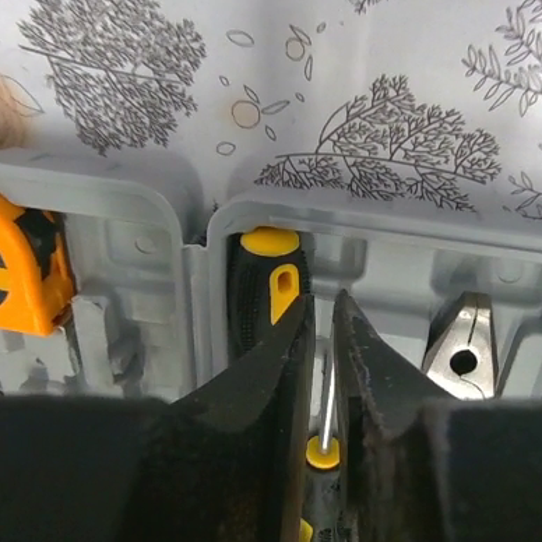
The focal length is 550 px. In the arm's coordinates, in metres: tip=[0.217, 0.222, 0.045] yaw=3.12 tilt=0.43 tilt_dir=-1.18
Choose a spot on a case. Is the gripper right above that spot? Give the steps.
Case: at (145, 259)
Spot straight below the gripper: (343, 252)
Gap right in the picture: about -0.071 m
Gap up in the picture: about -0.009 m
Picture right, in the arm's axes = (cos(yaw), sin(yaw)) = (cos(3.12), sin(3.12)) = (-1.000, 0.022)
Picture up, in the arm's axes = (-sin(yaw), cos(yaw)) = (-0.022, -1.000)
Move = gap right * picture right + gap up * picture up = -0.071 * (-1.000, 0.022) + (-0.009) * (-0.022, -1.000) = (0.071, 0.007) m
Target = tip + move = (0.217, 0.222) + (0.071, 0.007) = (0.288, 0.229) m
Length of the move = sqrt(0.071^2 + 0.007^2) = 0.071 m
Lined up (within 0.02 m)? 0.071 >= 0.02, so no
